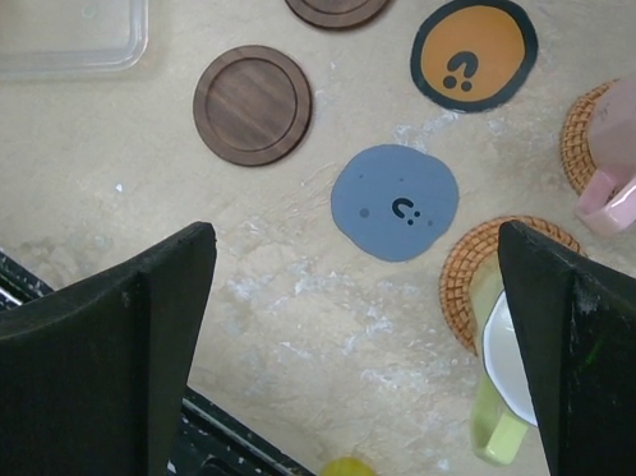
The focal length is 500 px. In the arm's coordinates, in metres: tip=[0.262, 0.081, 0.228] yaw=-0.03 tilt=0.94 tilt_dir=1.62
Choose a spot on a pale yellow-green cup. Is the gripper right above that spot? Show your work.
Pale yellow-green cup: pixel (511, 374)
Where the gripper would land: (389, 211)
Error right in the picture ≈ 0.064 m
Error up in the picture ≈ -0.076 m
Picture right, in the arm's axes = (cos(yaw), sin(yaw)) = (cos(-0.03), sin(-0.03)) = (1.000, -0.030)
Picture up, in the arm's axes = (-sin(yaw), cos(yaw)) = (0.030, 1.000)
Move = error right * picture right + error up * picture up = 0.064 * (1.000, -0.030) + (-0.076) * (0.030, 1.000) = (0.062, -0.078) m
Goal = tip + move = (0.262, 0.081) + (0.062, -0.078) = (0.324, 0.003) m
Length of the move = sqrt(0.062^2 + (-0.078)^2) = 0.100 m
Lined up (within 0.02 m)? 0.100 >= 0.02, so no
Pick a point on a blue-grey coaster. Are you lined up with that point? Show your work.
Blue-grey coaster: pixel (395, 200)
Where the gripper would land: (389, 211)
Error right in the picture ≈ 0.005 m
Error up in the picture ≈ 0.007 m
Picture right, in the arm's axes = (cos(yaw), sin(yaw)) = (cos(-0.03), sin(-0.03)) = (1.000, -0.030)
Picture up, in the arm's axes = (-sin(yaw), cos(yaw)) = (0.030, 1.000)
Move = error right * picture right + error up * picture up = 0.005 * (1.000, -0.030) + 0.007 * (0.030, 1.000) = (0.005, 0.007) m
Goal = tip + move = (0.262, 0.081) + (0.005, 0.007) = (0.267, 0.088) m
Length of the move = sqrt(0.005^2 + 0.007^2) = 0.009 m
Lined up (within 0.02 m)? 0.009 < 0.02, so yes
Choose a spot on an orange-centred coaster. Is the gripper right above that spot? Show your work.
Orange-centred coaster: pixel (474, 51)
Where the gripper would land: (389, 211)
Error right in the picture ≈ 0.062 m
Error up in the picture ≈ 0.114 m
Picture right, in the arm's axes = (cos(yaw), sin(yaw)) = (cos(-0.03), sin(-0.03)) = (1.000, -0.030)
Picture up, in the arm's axes = (-sin(yaw), cos(yaw)) = (0.030, 1.000)
Move = error right * picture right + error up * picture up = 0.062 * (1.000, -0.030) + 0.114 * (0.030, 1.000) = (0.065, 0.112) m
Goal = tip + move = (0.262, 0.081) + (0.065, 0.112) = (0.327, 0.193) m
Length of the move = sqrt(0.065^2 + 0.112^2) = 0.129 m
Lined up (within 0.02 m)? 0.129 >= 0.02, so no
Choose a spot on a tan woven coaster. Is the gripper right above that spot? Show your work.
Tan woven coaster: pixel (465, 264)
Where the gripper would land: (389, 211)
Error right in the picture ≈ 0.054 m
Error up in the picture ≈ -0.038 m
Picture right, in the arm's axes = (cos(yaw), sin(yaw)) = (cos(-0.03), sin(-0.03)) = (1.000, -0.030)
Picture up, in the arm's axes = (-sin(yaw), cos(yaw)) = (0.030, 1.000)
Move = error right * picture right + error up * picture up = 0.054 * (1.000, -0.030) + (-0.038) * (0.030, 1.000) = (0.053, -0.040) m
Goal = tip + move = (0.262, 0.081) + (0.053, -0.040) = (0.315, 0.041) m
Length of the move = sqrt(0.053^2 + (-0.040)^2) = 0.066 m
Lined up (within 0.02 m)? 0.066 >= 0.02, so no
